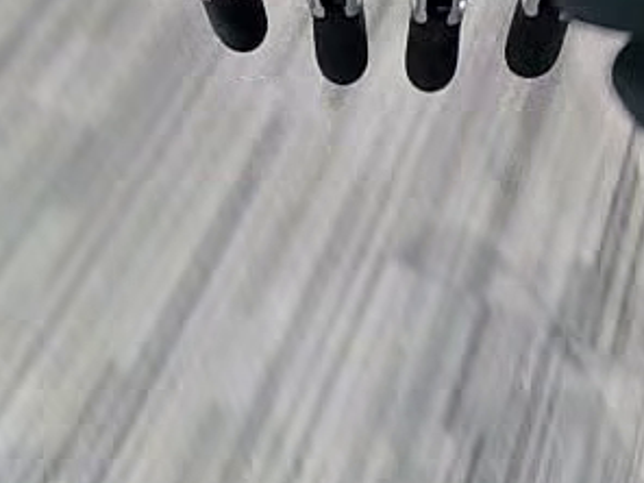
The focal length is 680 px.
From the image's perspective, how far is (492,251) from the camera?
63.7 centimetres

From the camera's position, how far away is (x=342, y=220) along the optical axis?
0.641 m

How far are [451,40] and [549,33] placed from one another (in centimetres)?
5.3

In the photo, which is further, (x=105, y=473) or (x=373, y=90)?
(x=373, y=90)

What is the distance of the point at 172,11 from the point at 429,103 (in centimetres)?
27.8

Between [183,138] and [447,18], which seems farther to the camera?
[183,138]

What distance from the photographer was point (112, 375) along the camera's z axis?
23.46 inches

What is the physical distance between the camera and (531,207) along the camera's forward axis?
651 millimetres

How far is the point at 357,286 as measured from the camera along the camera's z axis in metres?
0.623

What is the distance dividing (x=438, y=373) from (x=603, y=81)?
1.202ft

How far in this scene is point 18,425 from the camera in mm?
584

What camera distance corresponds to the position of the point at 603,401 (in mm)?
601

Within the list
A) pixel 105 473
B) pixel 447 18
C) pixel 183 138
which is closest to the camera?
pixel 447 18

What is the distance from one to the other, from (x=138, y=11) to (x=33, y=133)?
0.159m

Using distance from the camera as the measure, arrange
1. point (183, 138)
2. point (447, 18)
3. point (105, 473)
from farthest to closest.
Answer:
point (183, 138)
point (105, 473)
point (447, 18)

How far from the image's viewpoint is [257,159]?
656 mm

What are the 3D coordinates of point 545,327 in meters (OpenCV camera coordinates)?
(0.208, 0.080, 0.618)

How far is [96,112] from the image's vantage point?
66.4 centimetres

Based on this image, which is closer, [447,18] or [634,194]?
[447,18]

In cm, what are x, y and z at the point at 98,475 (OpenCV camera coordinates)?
(-17.0, 18.1, 57.4)

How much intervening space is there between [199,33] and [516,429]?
48.8 centimetres

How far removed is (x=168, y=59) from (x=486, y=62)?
1.070 ft

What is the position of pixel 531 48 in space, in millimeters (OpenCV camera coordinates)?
(67, -61, 205)
